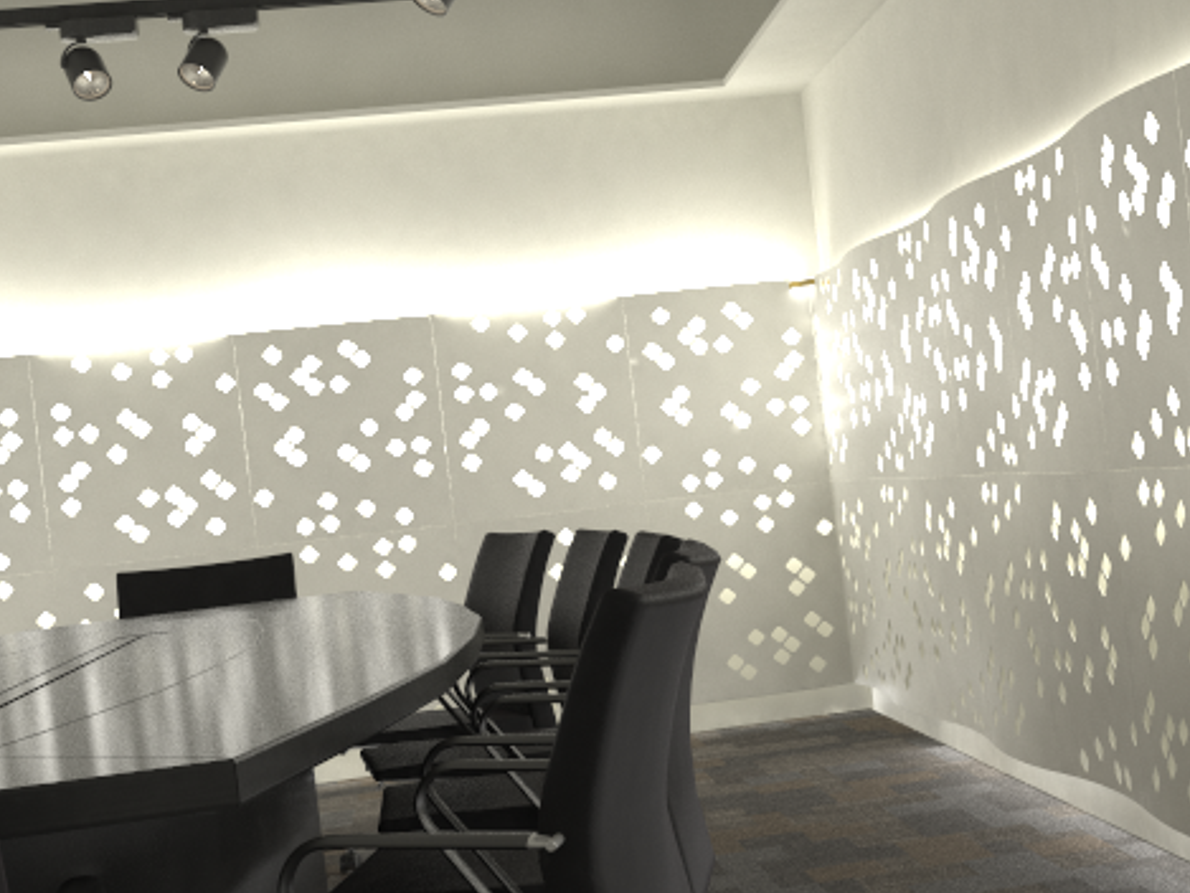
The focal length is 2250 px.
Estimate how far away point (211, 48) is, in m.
5.33
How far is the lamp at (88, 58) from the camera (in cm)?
533.1
